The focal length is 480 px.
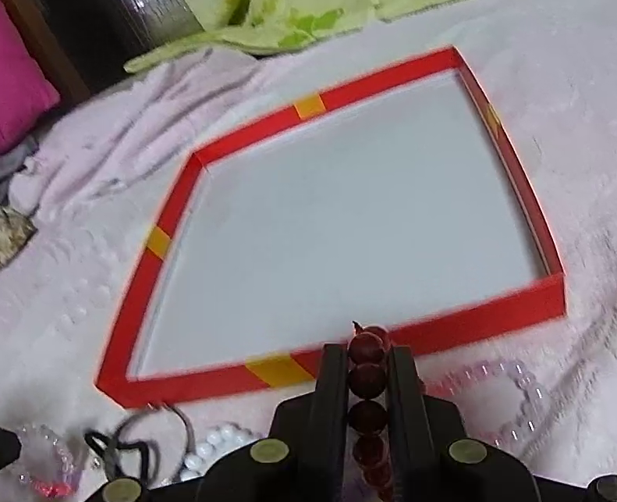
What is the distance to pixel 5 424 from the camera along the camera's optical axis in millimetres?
346

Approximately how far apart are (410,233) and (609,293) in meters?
0.119

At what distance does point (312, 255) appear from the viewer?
297mm

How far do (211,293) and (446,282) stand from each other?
0.160 metres

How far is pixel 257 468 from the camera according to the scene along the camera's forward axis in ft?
0.233

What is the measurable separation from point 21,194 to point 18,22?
1.370 ft

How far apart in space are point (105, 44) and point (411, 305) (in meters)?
1.105

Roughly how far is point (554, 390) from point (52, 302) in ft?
1.512

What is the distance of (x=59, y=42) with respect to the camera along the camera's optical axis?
0.907 m

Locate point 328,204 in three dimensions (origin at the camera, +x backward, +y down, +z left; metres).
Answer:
(-0.327, -0.031, -0.013)

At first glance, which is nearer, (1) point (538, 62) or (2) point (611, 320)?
(2) point (611, 320)

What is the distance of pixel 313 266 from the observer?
0.291 meters

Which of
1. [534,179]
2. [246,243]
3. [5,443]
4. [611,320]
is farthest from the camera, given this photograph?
[246,243]

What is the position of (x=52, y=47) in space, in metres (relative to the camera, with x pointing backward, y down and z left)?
(-0.887, -0.440, 0.583)

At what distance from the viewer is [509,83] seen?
348 millimetres

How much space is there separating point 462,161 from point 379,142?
0.256 feet

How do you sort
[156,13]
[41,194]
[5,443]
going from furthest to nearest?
[156,13], [41,194], [5,443]

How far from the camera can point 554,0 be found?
0.434 meters

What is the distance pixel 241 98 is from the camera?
62.7cm

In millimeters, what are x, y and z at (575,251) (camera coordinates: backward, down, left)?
(-219, 1, -137)

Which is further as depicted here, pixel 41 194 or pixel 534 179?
pixel 41 194

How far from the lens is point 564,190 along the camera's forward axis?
249mm

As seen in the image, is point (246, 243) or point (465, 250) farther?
point (246, 243)
